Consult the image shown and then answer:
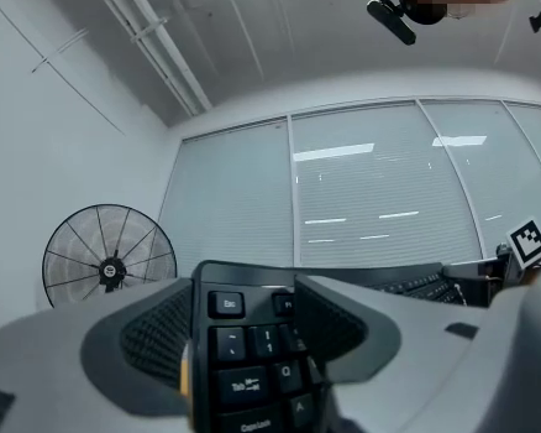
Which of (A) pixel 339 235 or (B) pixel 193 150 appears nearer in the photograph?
(A) pixel 339 235

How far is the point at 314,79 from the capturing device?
1.362 metres

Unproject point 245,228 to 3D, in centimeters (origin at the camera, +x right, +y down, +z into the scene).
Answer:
(-15.1, 7.3, 111.9)

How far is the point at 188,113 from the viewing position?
156.2 centimetres

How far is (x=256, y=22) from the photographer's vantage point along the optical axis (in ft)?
4.218

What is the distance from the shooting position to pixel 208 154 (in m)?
1.390

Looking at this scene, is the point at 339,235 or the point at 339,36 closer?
the point at 339,235

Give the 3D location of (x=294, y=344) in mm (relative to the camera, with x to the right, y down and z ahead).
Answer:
(14, 67, 91)

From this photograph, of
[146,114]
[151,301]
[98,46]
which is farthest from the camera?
[146,114]

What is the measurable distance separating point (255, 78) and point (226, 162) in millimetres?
1012

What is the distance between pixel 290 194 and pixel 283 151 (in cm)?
33.3

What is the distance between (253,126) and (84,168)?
1258 millimetres

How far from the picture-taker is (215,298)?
3.47 inches

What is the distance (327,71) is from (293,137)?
0.825m

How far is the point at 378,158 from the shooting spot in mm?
1054

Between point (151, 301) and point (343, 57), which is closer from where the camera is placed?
point (151, 301)

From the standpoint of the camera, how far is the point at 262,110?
4.453 feet

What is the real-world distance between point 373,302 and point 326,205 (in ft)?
3.383

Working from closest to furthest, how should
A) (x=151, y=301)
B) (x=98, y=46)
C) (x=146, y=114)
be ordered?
(x=151, y=301)
(x=98, y=46)
(x=146, y=114)

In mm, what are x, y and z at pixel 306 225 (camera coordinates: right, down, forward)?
(202, 53, 1043)

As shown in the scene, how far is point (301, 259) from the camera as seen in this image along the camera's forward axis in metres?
0.991

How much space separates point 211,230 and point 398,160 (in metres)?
1.245

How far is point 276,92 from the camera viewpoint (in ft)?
4.578
